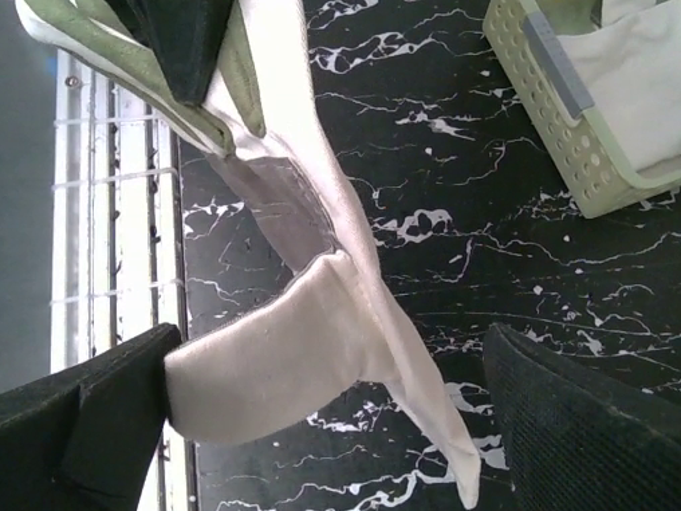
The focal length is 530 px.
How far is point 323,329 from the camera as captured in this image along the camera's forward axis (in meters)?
0.153

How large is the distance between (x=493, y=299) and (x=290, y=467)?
0.612 ft

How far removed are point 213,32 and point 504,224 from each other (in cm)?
30.7

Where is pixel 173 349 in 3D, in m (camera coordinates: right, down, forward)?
(-0.044, 0.025, 0.138)

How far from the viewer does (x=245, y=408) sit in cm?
13.9

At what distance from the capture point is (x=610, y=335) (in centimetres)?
38.1

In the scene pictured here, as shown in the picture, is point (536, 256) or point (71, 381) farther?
point (536, 256)

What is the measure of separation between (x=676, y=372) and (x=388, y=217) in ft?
0.778

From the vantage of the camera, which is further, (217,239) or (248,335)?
(217,239)

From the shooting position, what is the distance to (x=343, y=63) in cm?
44.3

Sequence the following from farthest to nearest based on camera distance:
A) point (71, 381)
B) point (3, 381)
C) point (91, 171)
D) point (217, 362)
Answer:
point (91, 171) > point (3, 381) > point (217, 362) > point (71, 381)

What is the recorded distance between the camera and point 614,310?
0.387m

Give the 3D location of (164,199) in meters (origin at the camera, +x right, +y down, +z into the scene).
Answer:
(-0.135, -0.043, 0.403)

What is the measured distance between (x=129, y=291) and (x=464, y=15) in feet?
1.189

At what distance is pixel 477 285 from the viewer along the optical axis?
389mm

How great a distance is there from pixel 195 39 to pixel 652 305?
1.238 ft

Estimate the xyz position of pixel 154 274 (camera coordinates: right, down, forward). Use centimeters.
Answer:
(-13.7, 1.4, 38.6)

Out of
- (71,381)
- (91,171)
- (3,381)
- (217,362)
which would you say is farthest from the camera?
(91,171)

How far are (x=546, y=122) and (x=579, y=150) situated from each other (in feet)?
0.137

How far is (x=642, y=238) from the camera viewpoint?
1.329ft

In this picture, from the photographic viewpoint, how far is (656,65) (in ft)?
1.409

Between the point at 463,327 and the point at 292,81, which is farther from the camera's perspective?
the point at 463,327

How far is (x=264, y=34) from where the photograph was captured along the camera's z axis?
5.30 inches
